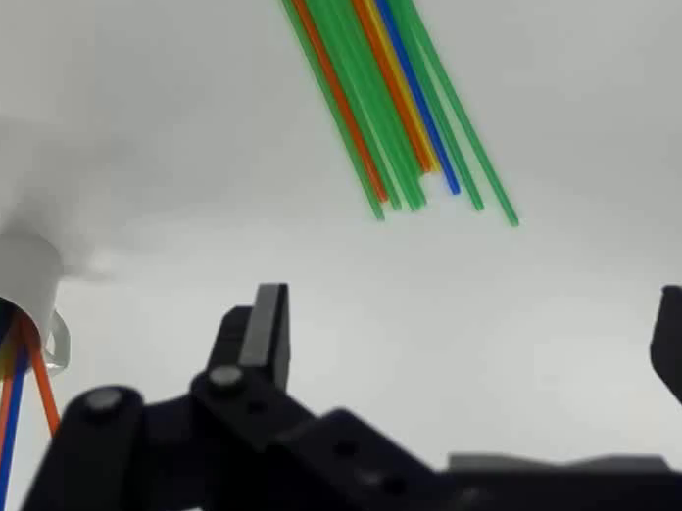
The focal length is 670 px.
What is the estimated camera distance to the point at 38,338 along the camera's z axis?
1.718 feet

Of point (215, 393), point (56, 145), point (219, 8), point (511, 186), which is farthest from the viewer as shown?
point (511, 186)

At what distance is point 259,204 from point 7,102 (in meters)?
0.213

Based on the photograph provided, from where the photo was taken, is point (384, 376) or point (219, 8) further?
point (384, 376)

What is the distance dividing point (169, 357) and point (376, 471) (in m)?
0.602

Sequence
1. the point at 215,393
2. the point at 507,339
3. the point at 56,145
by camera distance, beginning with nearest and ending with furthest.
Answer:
the point at 215,393, the point at 56,145, the point at 507,339

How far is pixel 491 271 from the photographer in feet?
2.123

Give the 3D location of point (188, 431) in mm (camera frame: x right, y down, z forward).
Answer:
(-25, 29, 112)

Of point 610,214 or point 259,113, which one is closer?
point 259,113

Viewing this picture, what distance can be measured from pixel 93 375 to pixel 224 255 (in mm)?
189

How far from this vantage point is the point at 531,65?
544mm

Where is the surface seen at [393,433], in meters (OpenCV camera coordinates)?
(0.058, 0.195, 0.747)

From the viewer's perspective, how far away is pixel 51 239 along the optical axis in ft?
1.902

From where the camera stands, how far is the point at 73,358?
0.648 meters

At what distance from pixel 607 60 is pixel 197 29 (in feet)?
1.089

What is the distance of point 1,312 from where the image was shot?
535 millimetres

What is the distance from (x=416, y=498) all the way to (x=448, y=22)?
0.491 m

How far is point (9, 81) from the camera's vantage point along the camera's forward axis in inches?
19.91

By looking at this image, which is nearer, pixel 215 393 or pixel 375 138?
pixel 215 393

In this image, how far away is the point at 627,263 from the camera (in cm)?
66.1

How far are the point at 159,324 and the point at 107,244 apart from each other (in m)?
0.096

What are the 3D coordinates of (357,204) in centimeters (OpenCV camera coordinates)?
(1.4, -4.6, 59.3)

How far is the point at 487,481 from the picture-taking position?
0.286 feet
